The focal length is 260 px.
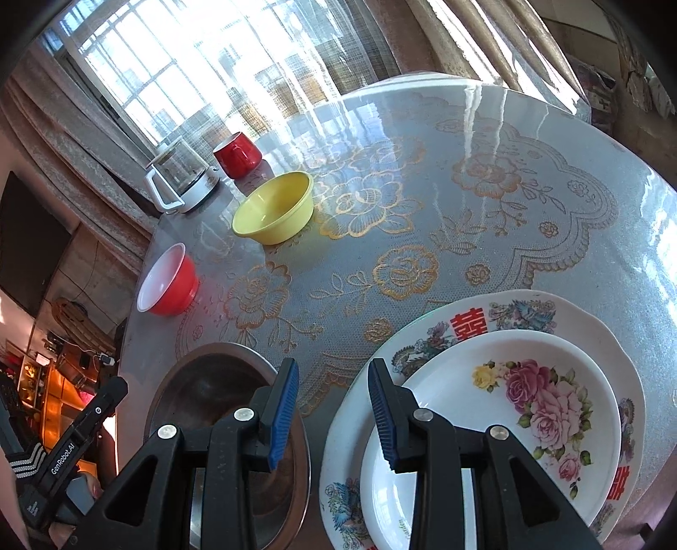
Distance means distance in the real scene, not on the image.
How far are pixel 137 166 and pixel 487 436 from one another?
1152 millimetres

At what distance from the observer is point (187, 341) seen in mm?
292

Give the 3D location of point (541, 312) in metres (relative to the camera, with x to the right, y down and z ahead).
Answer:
(0.123, 0.010, 0.117)

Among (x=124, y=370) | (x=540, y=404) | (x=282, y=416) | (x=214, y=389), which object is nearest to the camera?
(x=282, y=416)

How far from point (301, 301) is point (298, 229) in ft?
0.319

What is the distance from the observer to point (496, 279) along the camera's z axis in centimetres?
17.8

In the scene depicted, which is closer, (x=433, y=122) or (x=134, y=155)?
(x=433, y=122)

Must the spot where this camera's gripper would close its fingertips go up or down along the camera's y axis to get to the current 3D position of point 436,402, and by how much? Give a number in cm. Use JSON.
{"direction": "down", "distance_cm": 2.5}

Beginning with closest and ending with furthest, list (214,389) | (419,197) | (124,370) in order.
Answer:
(214,389) → (419,197) → (124,370)

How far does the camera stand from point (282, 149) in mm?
505

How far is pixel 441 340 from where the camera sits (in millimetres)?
139

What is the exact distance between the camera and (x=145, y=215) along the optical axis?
2.594 feet

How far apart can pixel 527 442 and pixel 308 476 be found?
0.126 metres

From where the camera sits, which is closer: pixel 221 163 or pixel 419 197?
pixel 419 197

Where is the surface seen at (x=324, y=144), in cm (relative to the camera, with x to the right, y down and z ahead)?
(-1.6, -28.2, 43.1)

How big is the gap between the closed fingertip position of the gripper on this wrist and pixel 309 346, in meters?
0.091

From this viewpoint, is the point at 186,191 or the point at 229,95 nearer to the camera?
the point at 186,191

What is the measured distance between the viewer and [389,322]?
0.200m

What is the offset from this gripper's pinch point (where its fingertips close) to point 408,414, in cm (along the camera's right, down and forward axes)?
(2.4, 0.4, -5.0)

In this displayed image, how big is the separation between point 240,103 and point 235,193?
0.643 m

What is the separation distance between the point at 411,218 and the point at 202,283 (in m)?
0.293

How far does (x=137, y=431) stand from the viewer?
250mm

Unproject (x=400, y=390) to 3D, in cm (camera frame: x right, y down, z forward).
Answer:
(2.5, 3.6, 9.2)

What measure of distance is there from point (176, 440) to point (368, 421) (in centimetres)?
10.2

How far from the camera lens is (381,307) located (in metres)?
0.210

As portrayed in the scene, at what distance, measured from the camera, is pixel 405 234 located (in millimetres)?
240

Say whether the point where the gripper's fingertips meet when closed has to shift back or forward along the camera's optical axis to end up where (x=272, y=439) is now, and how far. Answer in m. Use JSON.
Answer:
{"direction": "back", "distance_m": 0.057}
